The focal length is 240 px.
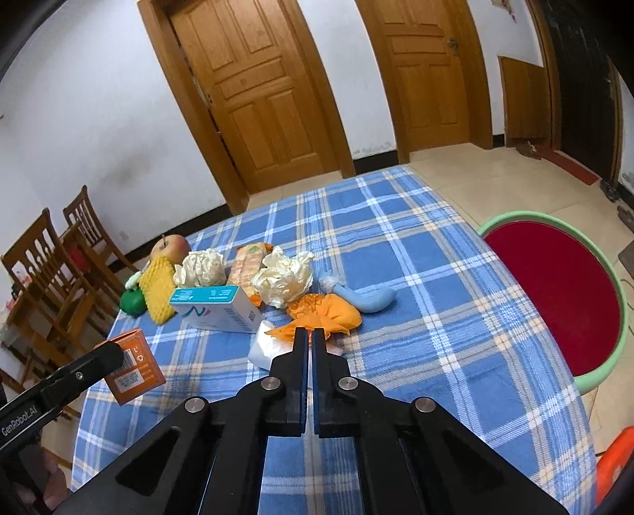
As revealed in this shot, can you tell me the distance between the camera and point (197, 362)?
0.703ft

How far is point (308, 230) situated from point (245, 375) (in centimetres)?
19.9

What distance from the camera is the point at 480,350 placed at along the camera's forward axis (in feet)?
0.463

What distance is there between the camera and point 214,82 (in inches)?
52.31

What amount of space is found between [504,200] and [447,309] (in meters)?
1.378

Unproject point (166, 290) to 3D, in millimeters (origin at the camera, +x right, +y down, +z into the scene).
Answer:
(-187, 25, 276)

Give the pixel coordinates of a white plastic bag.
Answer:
(274, 347)

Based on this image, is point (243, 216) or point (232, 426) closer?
point (232, 426)

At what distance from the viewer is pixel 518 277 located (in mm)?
285

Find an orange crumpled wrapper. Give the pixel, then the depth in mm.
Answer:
(325, 313), 187 mm

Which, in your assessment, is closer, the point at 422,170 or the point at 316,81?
the point at 316,81

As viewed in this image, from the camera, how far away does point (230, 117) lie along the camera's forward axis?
155.1 cm

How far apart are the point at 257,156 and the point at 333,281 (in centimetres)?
188.4

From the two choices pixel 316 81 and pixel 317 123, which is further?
pixel 317 123

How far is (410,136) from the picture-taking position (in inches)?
66.30

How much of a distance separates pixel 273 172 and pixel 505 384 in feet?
6.641

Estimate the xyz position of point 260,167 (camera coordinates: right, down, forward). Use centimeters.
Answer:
(-42.4, -84.8, 185.5)

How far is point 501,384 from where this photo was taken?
11.7cm

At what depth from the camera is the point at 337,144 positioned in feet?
5.064
